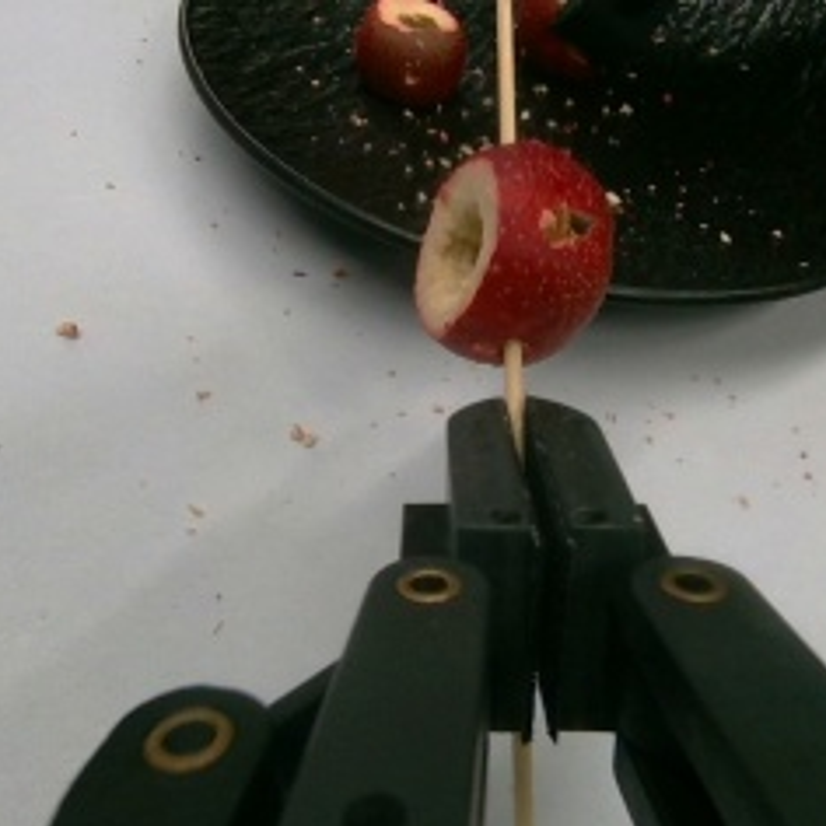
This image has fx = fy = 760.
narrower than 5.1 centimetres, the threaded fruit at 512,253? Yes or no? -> Yes.
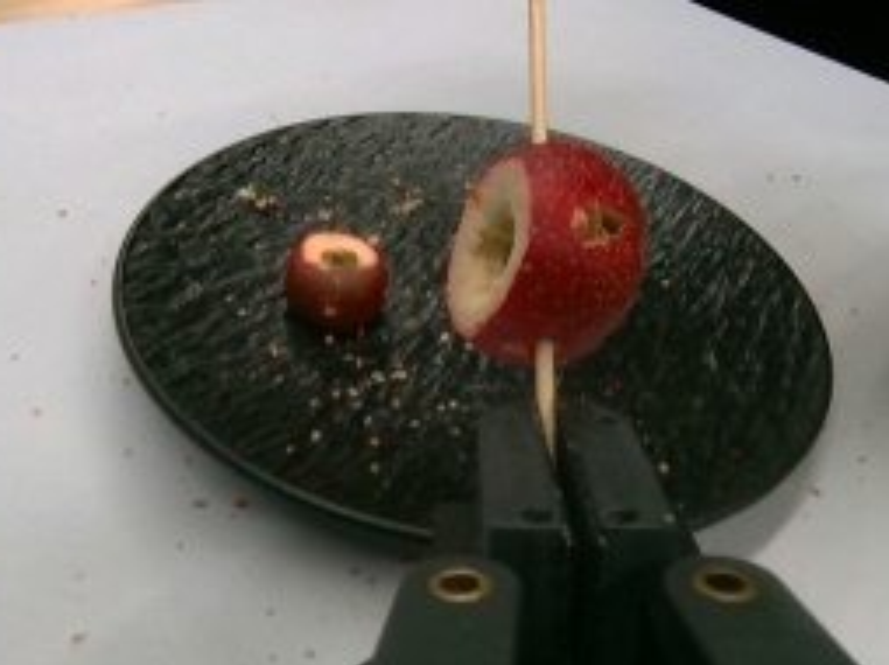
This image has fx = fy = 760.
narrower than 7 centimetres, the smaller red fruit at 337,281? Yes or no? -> Yes.
